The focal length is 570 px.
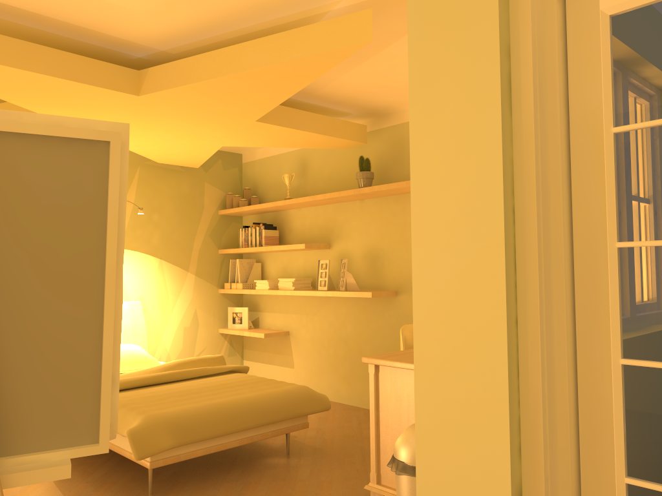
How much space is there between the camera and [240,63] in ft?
9.60

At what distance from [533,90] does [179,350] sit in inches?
179

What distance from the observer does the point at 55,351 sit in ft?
3.90

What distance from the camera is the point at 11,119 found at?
3.57 ft

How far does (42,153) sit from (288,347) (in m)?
4.50

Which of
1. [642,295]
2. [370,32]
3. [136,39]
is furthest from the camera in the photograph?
[136,39]

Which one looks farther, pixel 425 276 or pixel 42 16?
pixel 42 16

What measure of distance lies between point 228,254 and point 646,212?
4742 millimetres

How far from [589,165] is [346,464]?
7.72 ft

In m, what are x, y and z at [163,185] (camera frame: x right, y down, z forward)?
(-1.59, -0.60, 5.44)

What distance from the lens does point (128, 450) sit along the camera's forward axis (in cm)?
299

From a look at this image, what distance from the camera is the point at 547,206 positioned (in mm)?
1705

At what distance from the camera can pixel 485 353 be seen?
1705mm

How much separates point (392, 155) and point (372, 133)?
30cm

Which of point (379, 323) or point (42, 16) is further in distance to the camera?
point (379, 323)

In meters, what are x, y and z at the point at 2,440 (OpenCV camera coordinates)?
(-0.67, 0.39, 1.17)

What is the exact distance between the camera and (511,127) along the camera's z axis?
1.72m

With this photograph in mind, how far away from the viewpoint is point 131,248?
519 centimetres

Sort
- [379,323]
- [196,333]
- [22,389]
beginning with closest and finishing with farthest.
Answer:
[22,389], [379,323], [196,333]

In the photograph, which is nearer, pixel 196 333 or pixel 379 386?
pixel 379 386

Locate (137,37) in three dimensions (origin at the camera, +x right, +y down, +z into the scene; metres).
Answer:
(-1.04, -1.13, 3.07)

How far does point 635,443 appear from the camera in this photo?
1593mm

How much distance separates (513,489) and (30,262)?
140cm
